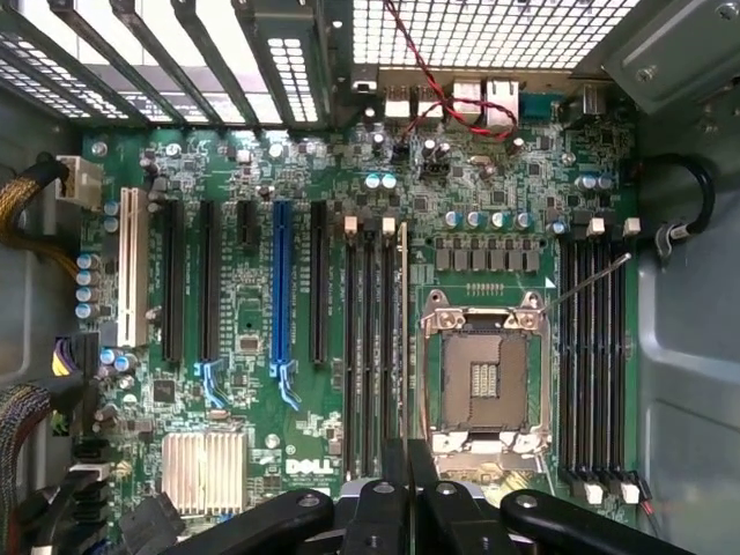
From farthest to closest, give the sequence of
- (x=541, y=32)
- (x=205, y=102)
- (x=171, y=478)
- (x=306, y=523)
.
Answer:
(x=171, y=478)
(x=205, y=102)
(x=541, y=32)
(x=306, y=523)

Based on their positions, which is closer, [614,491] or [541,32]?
[541,32]

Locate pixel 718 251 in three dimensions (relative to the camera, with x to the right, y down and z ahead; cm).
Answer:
(16.6, -1.5, 21.3)

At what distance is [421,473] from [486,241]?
0.577 ft

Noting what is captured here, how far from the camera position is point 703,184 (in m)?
0.213

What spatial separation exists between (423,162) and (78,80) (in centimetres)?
17.5

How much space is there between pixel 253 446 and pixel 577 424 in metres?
0.187

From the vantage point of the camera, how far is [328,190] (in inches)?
10.36

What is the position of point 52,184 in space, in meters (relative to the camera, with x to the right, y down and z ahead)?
(-0.168, -0.052, 0.239)

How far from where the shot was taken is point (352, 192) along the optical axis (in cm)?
26.3

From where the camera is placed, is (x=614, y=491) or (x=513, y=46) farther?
(x=614, y=491)

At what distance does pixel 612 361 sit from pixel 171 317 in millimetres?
252

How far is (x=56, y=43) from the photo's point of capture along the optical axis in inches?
6.83

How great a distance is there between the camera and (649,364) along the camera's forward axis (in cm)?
25.9

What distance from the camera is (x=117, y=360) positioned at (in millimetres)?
248

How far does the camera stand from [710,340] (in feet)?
0.712

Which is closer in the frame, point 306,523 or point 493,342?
point 306,523

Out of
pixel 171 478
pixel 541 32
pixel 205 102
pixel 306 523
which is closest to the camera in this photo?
pixel 306 523

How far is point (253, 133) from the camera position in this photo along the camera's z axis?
0.861ft

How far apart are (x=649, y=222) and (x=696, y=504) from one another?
14.9 cm

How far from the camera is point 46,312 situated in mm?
239

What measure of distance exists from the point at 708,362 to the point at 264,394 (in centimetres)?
22.9

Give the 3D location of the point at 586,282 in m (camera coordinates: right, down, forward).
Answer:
(0.104, 0.000, 0.217)
